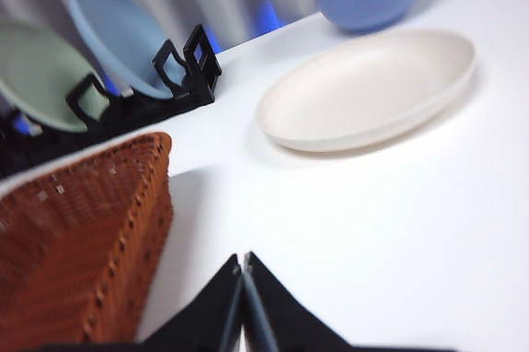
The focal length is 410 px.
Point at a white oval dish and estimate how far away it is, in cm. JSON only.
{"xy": [370, 86], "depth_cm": 41.7}
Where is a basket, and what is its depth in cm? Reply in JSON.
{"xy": [52, 260], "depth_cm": 39.2}
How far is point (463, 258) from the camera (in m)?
0.229
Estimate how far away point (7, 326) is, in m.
0.342
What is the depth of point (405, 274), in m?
0.237
